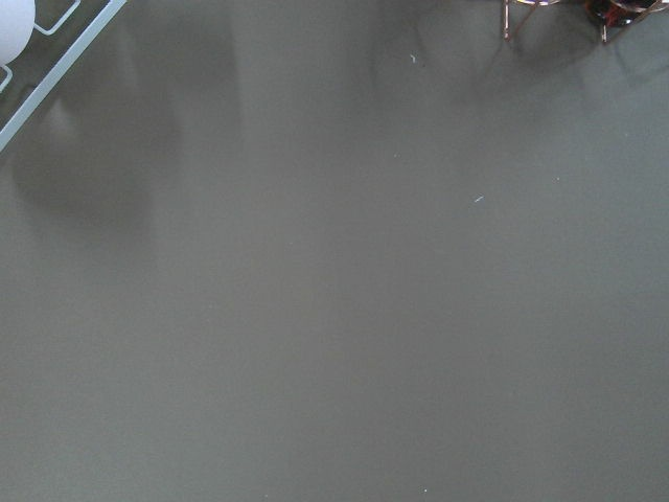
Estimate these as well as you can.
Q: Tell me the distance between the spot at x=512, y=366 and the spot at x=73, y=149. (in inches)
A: 16.4 inches.
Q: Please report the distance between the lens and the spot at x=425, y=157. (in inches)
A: 16.3 inches.
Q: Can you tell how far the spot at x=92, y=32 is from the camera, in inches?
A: 16.5 inches.
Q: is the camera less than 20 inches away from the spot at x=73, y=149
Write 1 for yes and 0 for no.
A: 1
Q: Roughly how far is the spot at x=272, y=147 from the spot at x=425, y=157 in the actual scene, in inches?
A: 5.2 inches.
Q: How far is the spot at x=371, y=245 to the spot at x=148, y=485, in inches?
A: 10.7 inches.
